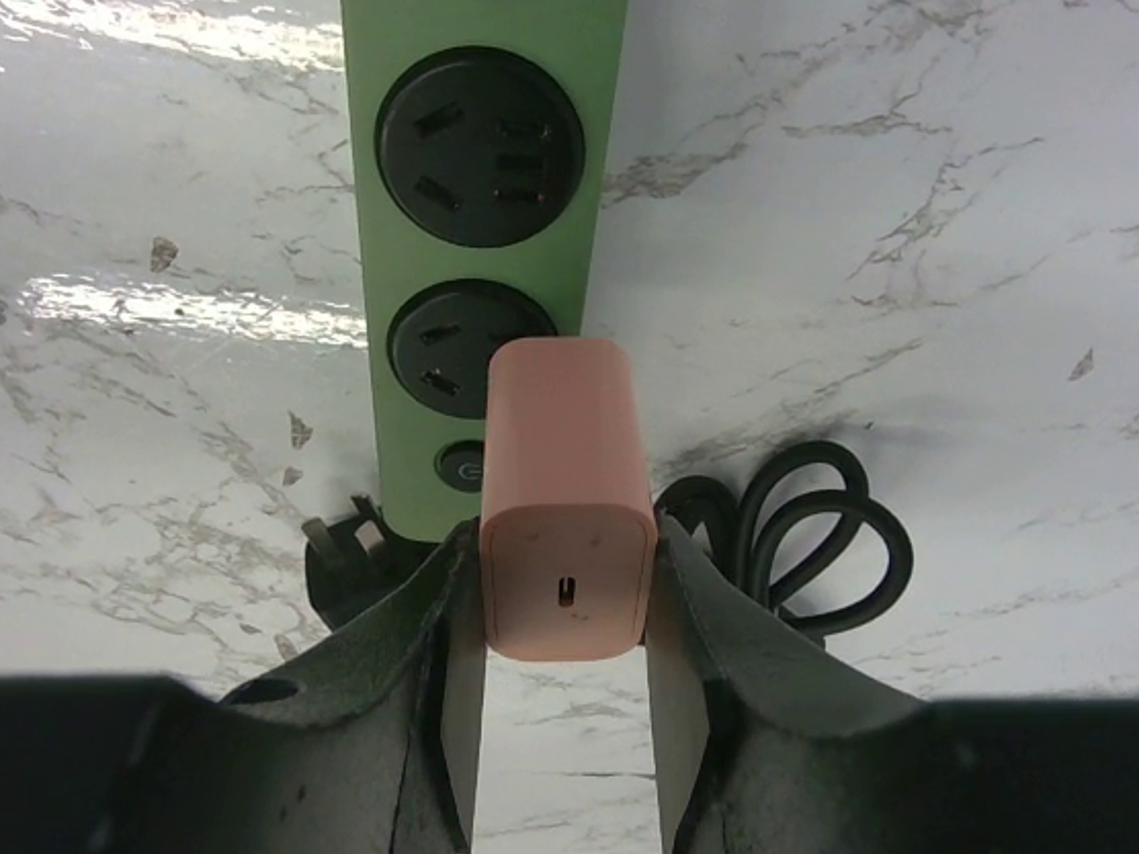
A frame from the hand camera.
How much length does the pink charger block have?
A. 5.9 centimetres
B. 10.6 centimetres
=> A.
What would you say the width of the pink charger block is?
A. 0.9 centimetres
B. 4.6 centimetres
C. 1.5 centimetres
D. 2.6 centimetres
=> D.
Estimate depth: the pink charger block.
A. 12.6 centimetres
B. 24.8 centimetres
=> A.
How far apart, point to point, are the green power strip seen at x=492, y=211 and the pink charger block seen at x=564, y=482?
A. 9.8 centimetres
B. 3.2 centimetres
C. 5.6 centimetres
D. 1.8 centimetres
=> C.
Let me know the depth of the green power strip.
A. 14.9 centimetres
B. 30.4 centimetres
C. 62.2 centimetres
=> A.
